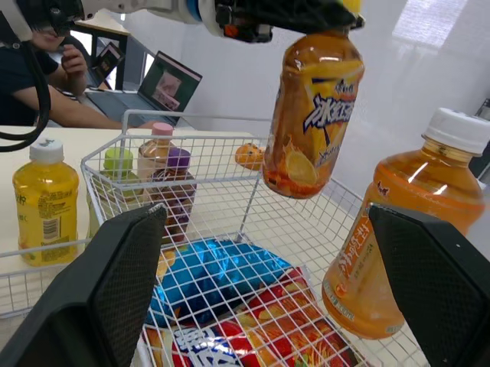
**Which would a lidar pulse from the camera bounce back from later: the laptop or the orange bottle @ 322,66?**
The laptop

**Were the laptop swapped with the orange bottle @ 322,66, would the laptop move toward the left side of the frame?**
No

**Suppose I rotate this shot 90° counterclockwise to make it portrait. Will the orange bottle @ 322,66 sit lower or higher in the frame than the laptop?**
Higher

